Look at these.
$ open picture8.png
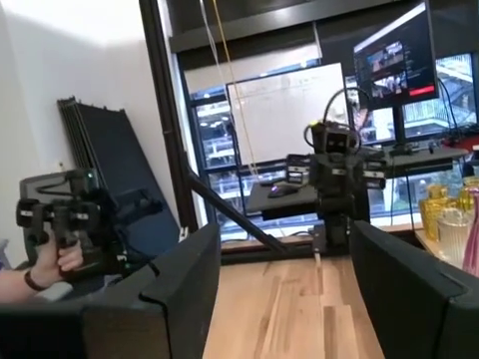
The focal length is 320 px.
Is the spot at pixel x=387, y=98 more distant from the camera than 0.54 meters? Yes
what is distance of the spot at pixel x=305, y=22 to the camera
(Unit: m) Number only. 3.11
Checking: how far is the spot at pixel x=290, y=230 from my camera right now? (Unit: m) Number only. 1.01
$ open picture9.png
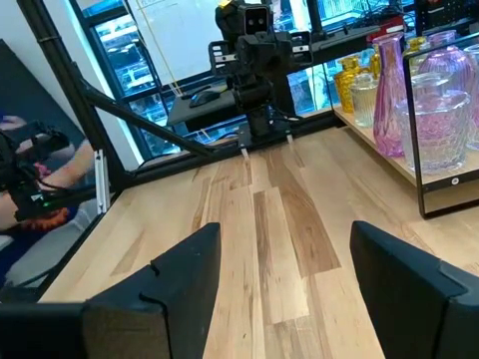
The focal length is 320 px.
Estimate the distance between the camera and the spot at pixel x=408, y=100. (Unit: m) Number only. 0.30
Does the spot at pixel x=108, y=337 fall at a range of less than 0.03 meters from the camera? No
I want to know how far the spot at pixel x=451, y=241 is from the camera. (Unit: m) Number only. 0.31
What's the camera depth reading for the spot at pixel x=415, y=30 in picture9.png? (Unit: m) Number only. 2.17
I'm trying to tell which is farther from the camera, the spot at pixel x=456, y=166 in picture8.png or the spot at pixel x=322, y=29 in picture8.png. spot at pixel x=322, y=29 in picture8.png
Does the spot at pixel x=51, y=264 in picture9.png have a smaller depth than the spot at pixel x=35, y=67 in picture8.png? Yes
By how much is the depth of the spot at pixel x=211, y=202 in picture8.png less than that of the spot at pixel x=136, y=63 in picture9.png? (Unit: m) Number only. 2.51
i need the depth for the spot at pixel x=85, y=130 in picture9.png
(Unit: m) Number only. 0.73
